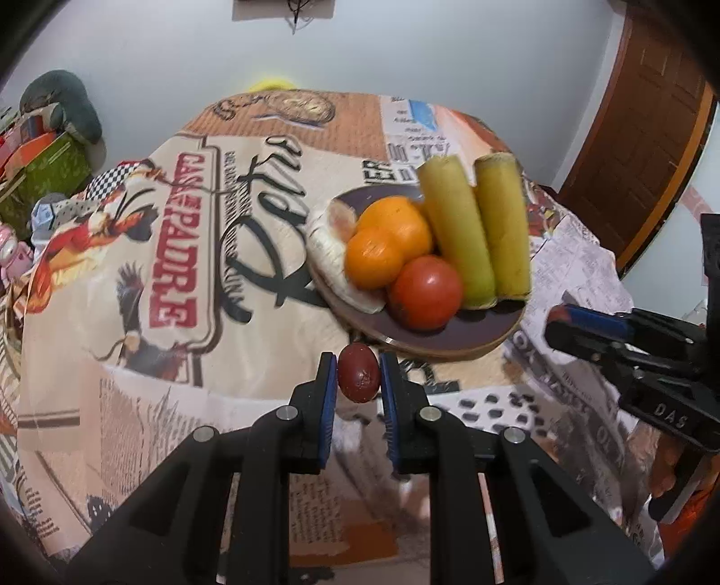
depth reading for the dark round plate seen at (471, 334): 18.6 cm
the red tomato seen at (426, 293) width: 4.9 cm
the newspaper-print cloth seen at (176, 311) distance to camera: 16.5 cm
